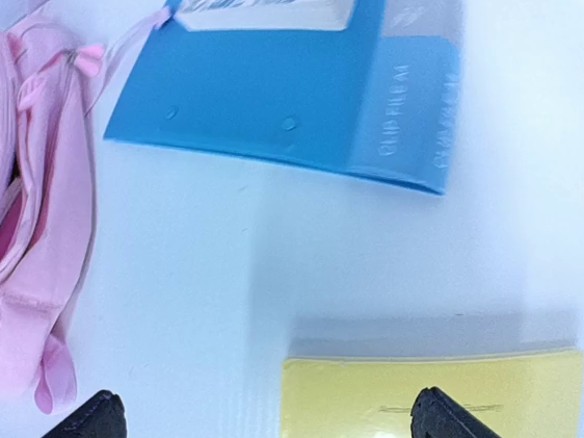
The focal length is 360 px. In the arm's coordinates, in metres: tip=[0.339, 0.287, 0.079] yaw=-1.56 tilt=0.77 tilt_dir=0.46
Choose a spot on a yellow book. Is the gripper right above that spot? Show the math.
Yellow book: pixel (345, 408)
Going straight down, the gripper lands at: (335, 370)
Offset right in the image: about 0.006 m
Offset up in the image: about -0.019 m
Image right, in the arm's axes = (cos(yaw), sin(yaw)) = (cos(-1.56), sin(-1.56)) = (0.011, -1.000)
Image up, in the arm's axes = (-sin(yaw), cos(yaw)) = (1.000, 0.011)
Move = offset right * image right + offset up * image up = 0.006 * (0.011, -1.000) + (-0.019) * (1.000, 0.011) = (-0.019, -0.006) m
New position = tip + move = (0.339, 0.287) + (-0.019, -0.006) = (0.320, 0.281) m
Distance to move = sqrt((-0.019)^2 + (-0.006)^2) = 0.01992 m
Lined up (within 0.02 m)? 0.01992 < 0.02, so yes
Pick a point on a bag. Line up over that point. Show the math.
Bag: pixel (22, 212)
Going straight down, the gripper lands at: (335, 370)
Offset right in the image: about -0.227 m
Offset up in the image: about 0.094 m
Image right, in the arm's axes = (cos(yaw), sin(yaw)) = (cos(-1.56), sin(-1.56)) = (0.011, -1.000)
Image up, in the arm's axes = (-sin(yaw), cos(yaw)) = (1.000, 0.011)
Move = offset right * image right + offset up * image up = -0.227 * (0.011, -1.000) + 0.094 * (1.000, 0.011) = (0.092, 0.228) m
New position = tip + move = (0.339, 0.287) + (0.092, 0.228) = (0.431, 0.515) m
Distance to move = sqrt(0.092^2 + 0.228^2) = 0.246 m
Lined up before the move (within 0.02 m)? 0.246 >= 0.02, so no
